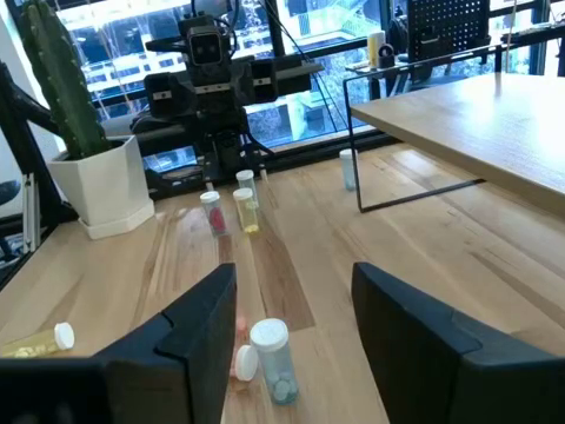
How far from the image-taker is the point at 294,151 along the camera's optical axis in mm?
808

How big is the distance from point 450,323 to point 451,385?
0.012 m

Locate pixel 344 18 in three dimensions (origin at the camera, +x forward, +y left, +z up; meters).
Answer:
(3.350, -0.537, 1.693)

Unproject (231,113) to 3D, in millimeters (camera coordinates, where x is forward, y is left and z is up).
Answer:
(694, 94, 180)

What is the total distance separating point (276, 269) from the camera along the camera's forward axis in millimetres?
447

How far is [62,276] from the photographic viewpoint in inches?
20.53

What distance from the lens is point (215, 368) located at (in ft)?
0.252

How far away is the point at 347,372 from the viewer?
297 millimetres

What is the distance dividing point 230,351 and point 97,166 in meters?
0.555

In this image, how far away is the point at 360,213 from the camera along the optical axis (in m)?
0.534

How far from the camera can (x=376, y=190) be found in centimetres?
59.6

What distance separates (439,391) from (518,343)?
0.050ft

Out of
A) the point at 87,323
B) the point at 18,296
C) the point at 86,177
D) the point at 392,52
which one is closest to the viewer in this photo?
the point at 87,323

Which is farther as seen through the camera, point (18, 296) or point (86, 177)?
point (86, 177)

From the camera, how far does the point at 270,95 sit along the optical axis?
0.586 metres

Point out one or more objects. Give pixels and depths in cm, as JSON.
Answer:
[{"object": "bluish bottle", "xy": [274, 360], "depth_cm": 26.0}]

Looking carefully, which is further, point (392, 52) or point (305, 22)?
point (305, 22)

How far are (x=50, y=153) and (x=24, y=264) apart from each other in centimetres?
21.2
